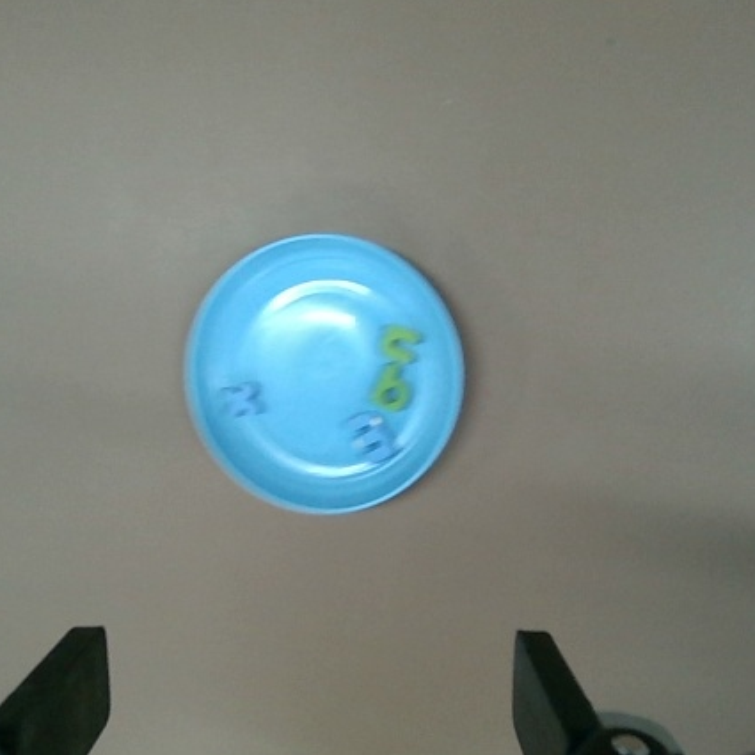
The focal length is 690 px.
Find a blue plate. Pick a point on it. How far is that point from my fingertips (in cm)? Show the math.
Where the fingertips would meet: at (310, 669), depth ≈ 16.4 cm
Blue plate: at (325, 356), depth ≈ 50.7 cm
Forward = object depth − fingertip depth = 50.7 − 16.4 = 34.3 cm
Right of the fingertips ≈ -1.0 cm
Down from the fingertips ≈ -10.1 cm
Total distance = √(forward² + right² + down²) = √(34.3² + (-1.0)² + (-10.1)²) = 35.8 cm
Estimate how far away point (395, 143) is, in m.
0.479
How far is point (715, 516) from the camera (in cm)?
47.5
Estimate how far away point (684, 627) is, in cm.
49.0
